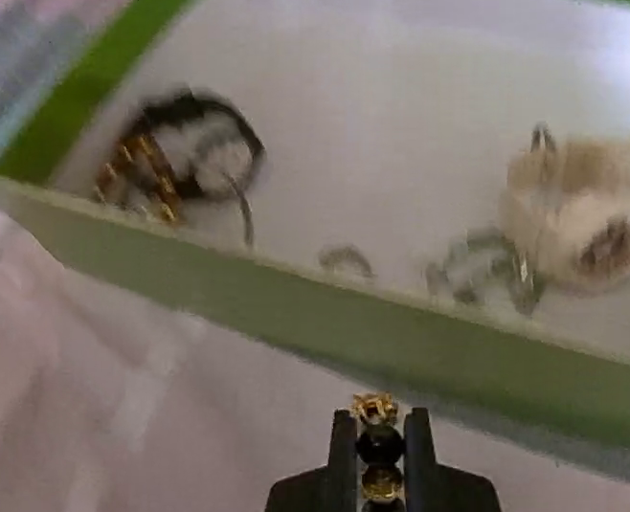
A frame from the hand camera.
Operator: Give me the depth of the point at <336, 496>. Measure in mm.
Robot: 89
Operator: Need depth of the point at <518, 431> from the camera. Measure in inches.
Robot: 7.5
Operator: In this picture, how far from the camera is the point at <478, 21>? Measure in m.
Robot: 0.291
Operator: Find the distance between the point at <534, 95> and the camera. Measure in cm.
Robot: 26.8
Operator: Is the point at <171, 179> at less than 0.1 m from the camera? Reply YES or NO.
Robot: NO
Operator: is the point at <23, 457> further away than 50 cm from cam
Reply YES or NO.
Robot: NO
